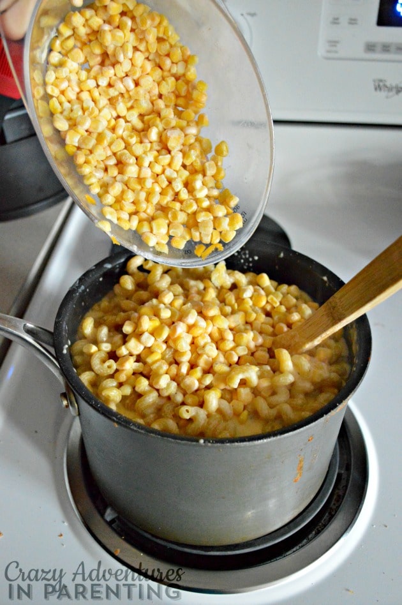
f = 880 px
Estimate how far from the lens the round burner drip pan at <231, 557> is.
=> 646mm
